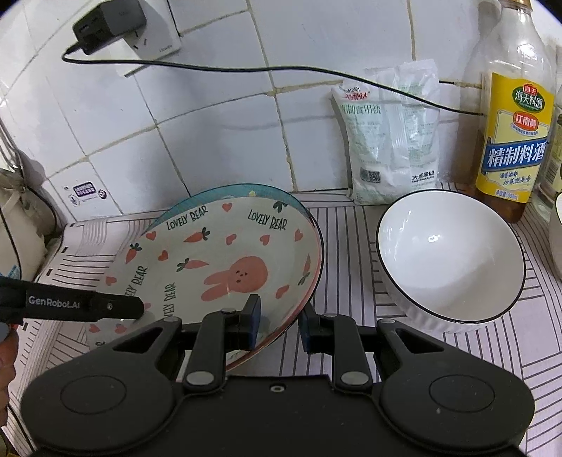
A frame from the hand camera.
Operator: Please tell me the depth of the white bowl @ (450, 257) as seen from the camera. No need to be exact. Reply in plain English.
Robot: About 192 millimeters.
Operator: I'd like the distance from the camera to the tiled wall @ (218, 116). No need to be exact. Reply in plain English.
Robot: Roughly 265 millimeters.
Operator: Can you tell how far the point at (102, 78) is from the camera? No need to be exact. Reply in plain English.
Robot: About 220 millimeters.
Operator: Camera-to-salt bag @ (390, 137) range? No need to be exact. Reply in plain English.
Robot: 208 millimeters or so.
